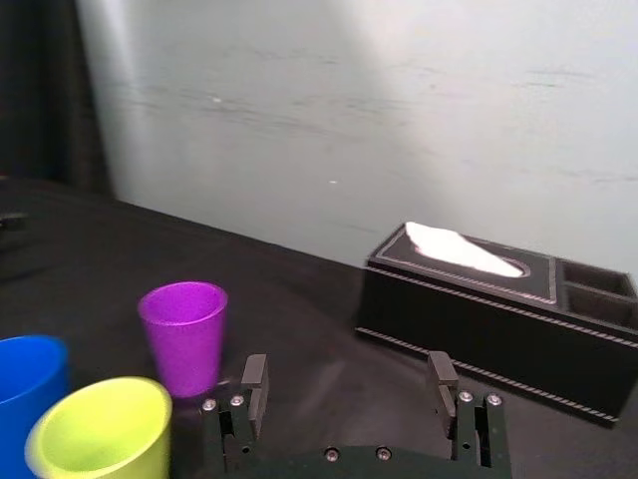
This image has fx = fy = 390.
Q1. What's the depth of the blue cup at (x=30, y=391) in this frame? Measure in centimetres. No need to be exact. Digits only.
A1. 22

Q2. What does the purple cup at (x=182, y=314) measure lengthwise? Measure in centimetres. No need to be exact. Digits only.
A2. 9

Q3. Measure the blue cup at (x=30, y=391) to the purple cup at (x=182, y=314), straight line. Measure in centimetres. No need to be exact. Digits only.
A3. 14

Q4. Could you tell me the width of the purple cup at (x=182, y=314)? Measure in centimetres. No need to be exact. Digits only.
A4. 6

